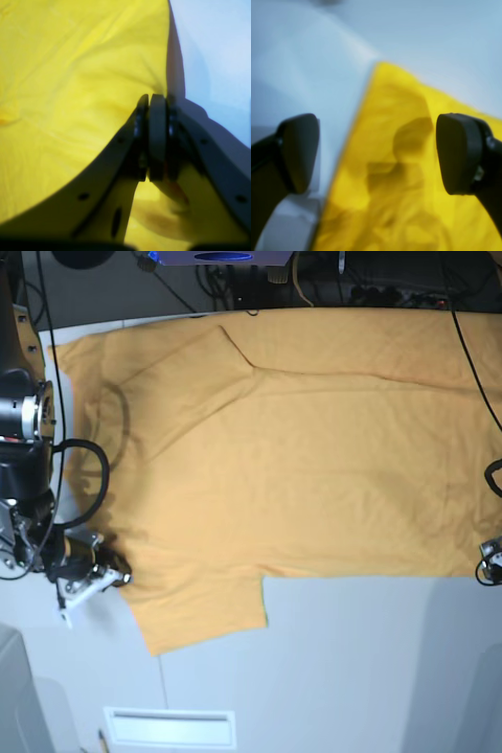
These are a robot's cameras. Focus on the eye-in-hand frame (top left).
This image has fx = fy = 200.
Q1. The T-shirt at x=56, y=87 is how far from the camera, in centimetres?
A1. Roughly 18.1 cm

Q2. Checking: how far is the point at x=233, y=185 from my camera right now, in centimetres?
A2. Roughly 5.7 cm

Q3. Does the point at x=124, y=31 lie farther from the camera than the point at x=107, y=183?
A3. Yes

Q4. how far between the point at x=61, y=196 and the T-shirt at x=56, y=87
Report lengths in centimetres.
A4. Roughly 13.6 cm

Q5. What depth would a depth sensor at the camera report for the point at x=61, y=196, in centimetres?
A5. Roughly 6.2 cm

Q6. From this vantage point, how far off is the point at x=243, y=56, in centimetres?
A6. Roughly 9.6 cm

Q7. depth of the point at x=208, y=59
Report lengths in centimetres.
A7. Roughly 10.7 cm

